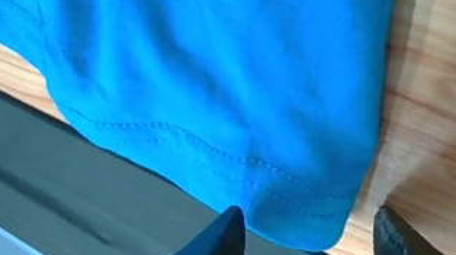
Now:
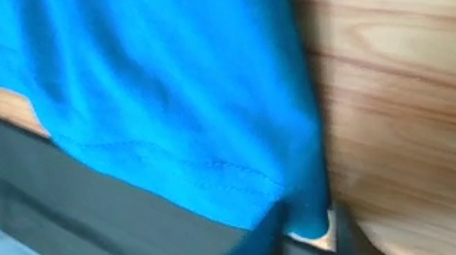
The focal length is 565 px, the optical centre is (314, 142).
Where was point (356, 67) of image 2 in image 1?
[433, 113]
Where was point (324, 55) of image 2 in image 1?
[402, 96]
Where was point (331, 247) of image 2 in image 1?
out of view
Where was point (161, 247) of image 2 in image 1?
[142, 228]
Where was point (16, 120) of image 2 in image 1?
out of view
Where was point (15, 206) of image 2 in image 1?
out of view
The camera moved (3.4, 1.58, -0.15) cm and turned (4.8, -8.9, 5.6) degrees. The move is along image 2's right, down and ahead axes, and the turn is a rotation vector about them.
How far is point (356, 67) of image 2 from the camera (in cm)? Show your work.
Same point in image 1: (433, 113)
Lens distortion: small
Without the rotation = (433, 113) rotated by (-4.8, 8.9, -5.6) degrees = (527, 144)
Disparity in x = 527 - 356 = 171 px
Pixels from centre = 527 - 314 = 213 px
Depth = (focal length * move right - pixels from centre * move ahead) / disparity = (565 * 3.4 - 213 * (-0.15)) / 171 = (1921 - (-31.95)) / 171 = 1952.95 / 171 = 11.4 cm
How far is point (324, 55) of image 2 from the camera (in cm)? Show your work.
Same point in image 1: (402, 96)
Lens distortion: small
Without the rotation = (402, 96) rotated by (-4.8, 8.9, -5.6) degrees = (491, 130)
Disparity in x = 491 - 324 = 167 px
Pixels from centre = 491 - 314 = 177 px
Depth = (focal length * move right - pixels from centre * move ahead) / disparity = (565 * 3.4 - 177 * (-0.15)) / 167 = (1921 - (-26.55)) / 167 = 1947.55 / 167 = 11.7 cm
